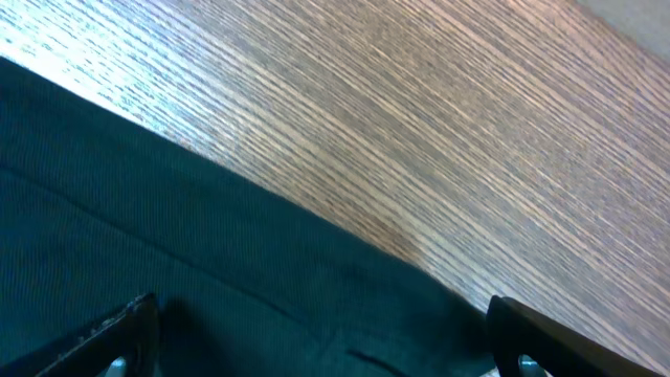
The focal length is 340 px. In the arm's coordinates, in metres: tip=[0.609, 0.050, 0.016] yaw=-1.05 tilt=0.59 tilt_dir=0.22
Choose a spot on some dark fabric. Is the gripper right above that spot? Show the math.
Dark fabric: at (131, 220)
Spot straight below the gripper: (319, 298)
Gap right in the picture ~ -0.063 m
Gap up in the picture ~ 0.026 m
Picture right, in the arm's axes = (cos(yaw), sin(yaw)) = (cos(-1.05), sin(-1.05)) = (0.498, -0.867)
Picture up, in the arm's axes = (-sin(yaw), cos(yaw)) = (0.867, 0.498)
Move = gap right * picture right + gap up * picture up = -0.063 * (0.498, -0.867) + 0.026 * (0.867, 0.498) = (-0.009, 0.068) m
New position = tip + move = (0.609, 0.050) + (-0.009, 0.068) = (0.600, 0.118) m
Distance to move = sqrt((-0.009)**2 + 0.068**2) = 0.069 m
Lined up (within 0.02 m)? 0.069 >= 0.02, so no
